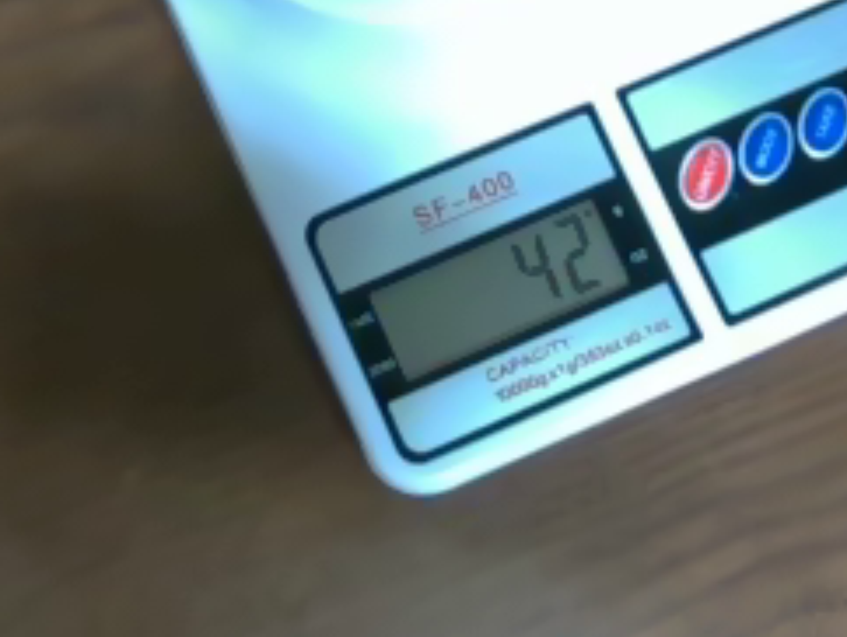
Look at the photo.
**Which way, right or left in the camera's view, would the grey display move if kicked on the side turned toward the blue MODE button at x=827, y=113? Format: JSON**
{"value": "left"}

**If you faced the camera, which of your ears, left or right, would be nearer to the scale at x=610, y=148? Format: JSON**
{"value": "left"}

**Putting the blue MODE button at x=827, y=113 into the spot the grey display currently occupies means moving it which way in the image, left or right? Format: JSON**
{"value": "left"}

